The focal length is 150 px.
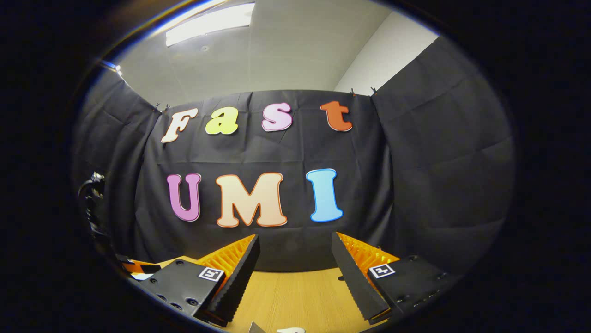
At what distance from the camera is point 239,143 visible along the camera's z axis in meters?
0.851

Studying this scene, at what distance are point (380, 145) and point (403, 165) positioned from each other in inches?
9.26

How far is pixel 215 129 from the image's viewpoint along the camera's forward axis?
0.862m

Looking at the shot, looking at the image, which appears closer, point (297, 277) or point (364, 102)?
point (297, 277)

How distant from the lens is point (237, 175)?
794mm

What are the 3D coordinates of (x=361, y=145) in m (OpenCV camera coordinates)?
(0.442, -0.185, 0.898)

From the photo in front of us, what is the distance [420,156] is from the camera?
621 millimetres

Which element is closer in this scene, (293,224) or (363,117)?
(293,224)

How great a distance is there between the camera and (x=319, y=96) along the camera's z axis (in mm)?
1003

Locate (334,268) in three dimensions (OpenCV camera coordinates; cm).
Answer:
(24.8, 69.3, 70.2)

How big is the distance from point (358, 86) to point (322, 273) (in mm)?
2161

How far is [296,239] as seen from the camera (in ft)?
2.384

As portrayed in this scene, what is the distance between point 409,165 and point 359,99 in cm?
73.2

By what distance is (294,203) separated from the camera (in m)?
0.782

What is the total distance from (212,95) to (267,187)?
2.558 meters

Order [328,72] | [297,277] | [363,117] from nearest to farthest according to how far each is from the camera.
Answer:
[297,277] < [363,117] < [328,72]

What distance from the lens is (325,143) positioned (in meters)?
0.890

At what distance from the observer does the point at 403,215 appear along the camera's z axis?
705 millimetres

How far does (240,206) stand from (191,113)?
918 millimetres

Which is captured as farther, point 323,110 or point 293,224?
point 323,110

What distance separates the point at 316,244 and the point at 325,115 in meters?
0.935

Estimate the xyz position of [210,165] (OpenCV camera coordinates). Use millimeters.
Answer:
(-507, -32, 786)

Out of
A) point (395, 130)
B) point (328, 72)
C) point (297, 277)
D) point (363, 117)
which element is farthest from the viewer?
point (328, 72)
